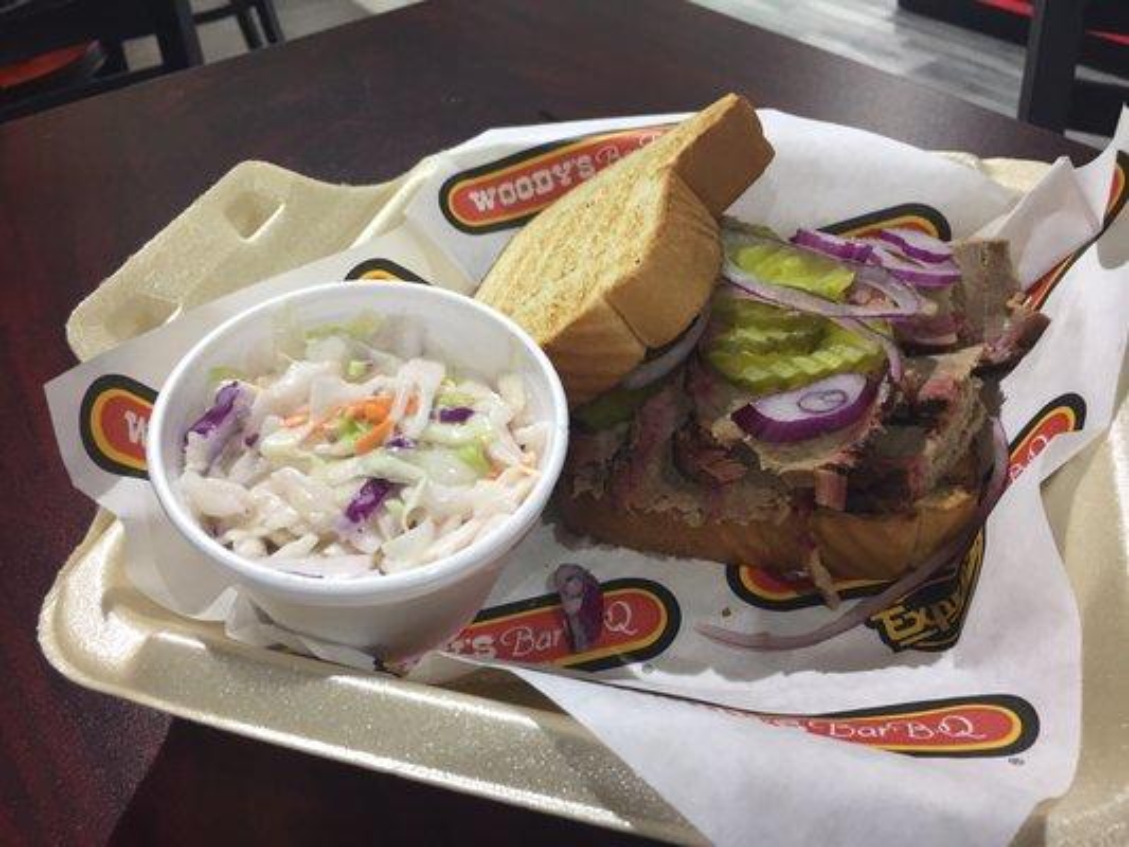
Has the brisket sandwich got more than 0.19 metres of space between it and the camera? Answer yes or no.
yes
Depth-wise, the pickle slice at (793, 361) or the white paper cup: which comes first?
the white paper cup
Can you tell how far the bottom bun is from the camera?
0.449 metres
Distance, the bottom bun at (786, 536) to the red onion slice at (897, 585)?
0.032 metres
What's the distance to the top bread slice at (630, 248) from the camera position?
0.441 metres
Work out how far the red onion slice at (897, 585) is from the camera's viewpoint.
0.445 metres
